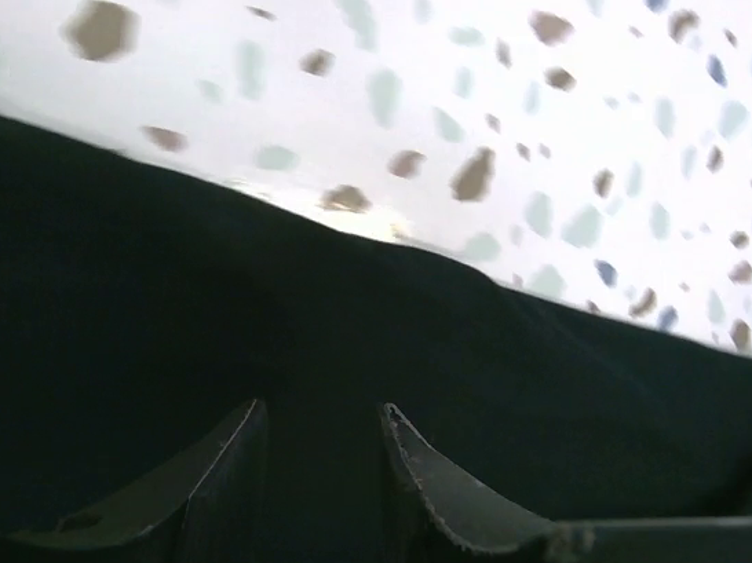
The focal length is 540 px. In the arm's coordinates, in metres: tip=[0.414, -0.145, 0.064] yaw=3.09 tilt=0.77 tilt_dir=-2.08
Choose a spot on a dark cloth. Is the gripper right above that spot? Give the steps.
Dark cloth: at (97, 299)
Spot straight below the gripper: (278, 377)
Error right in the image: about -0.055 m
Error up in the image: about 0.029 m
Image right, in the arm's axes = (cos(yaw), sin(yaw)) = (cos(3.09), sin(3.09)) = (-0.999, 0.052)
Image up, in the arm's axes = (-sin(yaw), cos(yaw)) = (-0.052, -0.999)
Move = error right * image right + error up * image up = -0.055 * (-0.999, 0.052) + 0.029 * (-0.052, -0.999) = (0.053, -0.032) m
New position = tip + move = (0.414, -0.145) + (0.053, -0.032) = (0.467, -0.177) m
Distance to move = sqrt(0.053^2 + (-0.032)^2) = 0.062 m
Lined up (within 0.02 m)? 0.062 >= 0.02, so no
